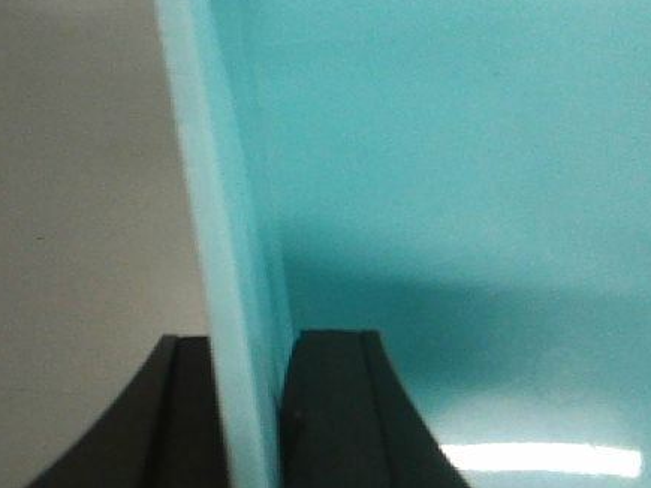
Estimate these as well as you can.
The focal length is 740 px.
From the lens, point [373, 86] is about 18.0 centimetres away.
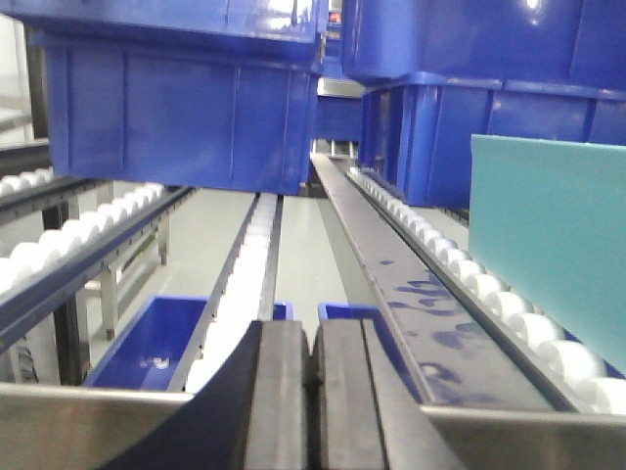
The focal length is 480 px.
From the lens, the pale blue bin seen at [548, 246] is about 30.0 centimetres away.
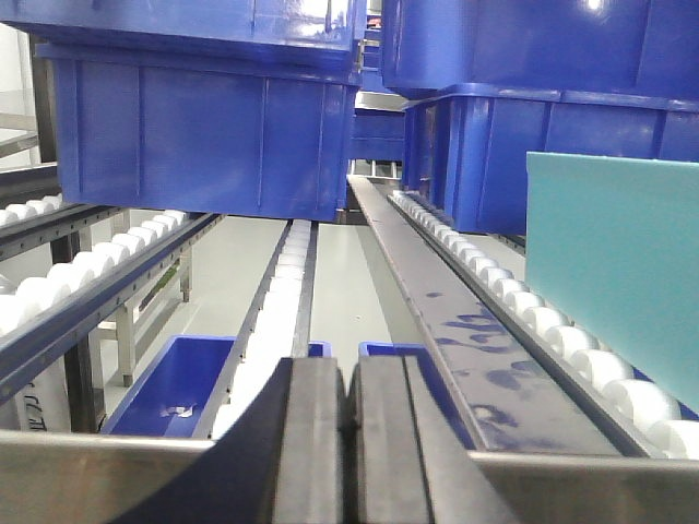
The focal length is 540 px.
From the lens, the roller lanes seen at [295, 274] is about 44.3 centimetres away.
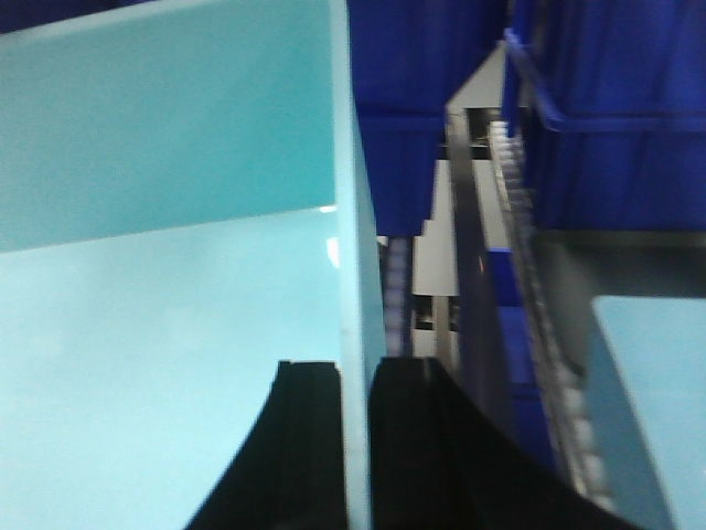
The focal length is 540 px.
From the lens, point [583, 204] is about 66.6 centimetres away.
